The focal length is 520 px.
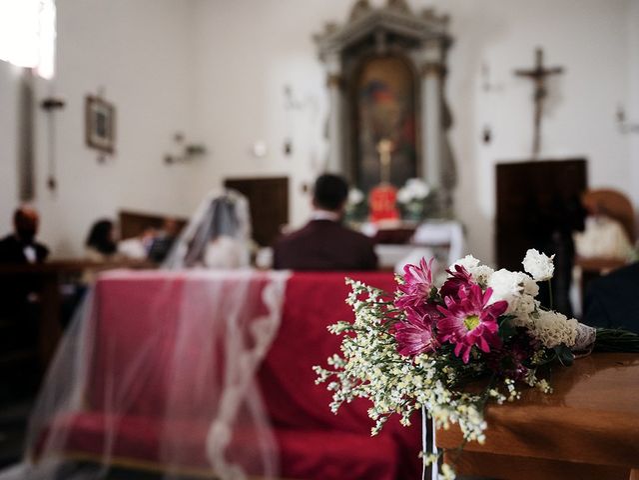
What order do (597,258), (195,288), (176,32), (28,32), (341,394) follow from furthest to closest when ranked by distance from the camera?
(176,32)
(597,258)
(195,288)
(28,32)
(341,394)

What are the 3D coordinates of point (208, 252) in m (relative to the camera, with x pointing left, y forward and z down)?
(0.84, 3.91, 0.09)

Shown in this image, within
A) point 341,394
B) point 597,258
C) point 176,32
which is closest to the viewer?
point 341,394

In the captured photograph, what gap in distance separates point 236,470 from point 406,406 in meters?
1.58

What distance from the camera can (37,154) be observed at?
4.78 meters

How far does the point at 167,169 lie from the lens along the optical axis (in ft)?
27.0

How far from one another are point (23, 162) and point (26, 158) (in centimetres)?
49

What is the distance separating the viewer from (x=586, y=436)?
75 centimetres

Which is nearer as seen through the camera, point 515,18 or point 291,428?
point 291,428

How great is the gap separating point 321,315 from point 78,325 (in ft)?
4.07

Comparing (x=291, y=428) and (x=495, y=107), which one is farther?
(x=495, y=107)

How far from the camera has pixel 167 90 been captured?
26.7ft

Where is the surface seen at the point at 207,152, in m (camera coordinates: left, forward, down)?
(1.93, 8.96, -1.50)

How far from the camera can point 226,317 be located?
2432mm

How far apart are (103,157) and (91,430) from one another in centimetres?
476

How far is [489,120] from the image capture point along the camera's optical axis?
7715 mm

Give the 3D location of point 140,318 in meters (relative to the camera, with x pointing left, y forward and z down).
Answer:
(0.86, 2.49, 0.37)

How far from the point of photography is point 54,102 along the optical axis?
4.91m

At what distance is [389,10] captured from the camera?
7758mm

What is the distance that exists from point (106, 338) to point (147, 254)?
11.9 feet

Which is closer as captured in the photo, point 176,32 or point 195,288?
point 195,288

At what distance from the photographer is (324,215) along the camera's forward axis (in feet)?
9.46

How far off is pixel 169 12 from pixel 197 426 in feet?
24.9
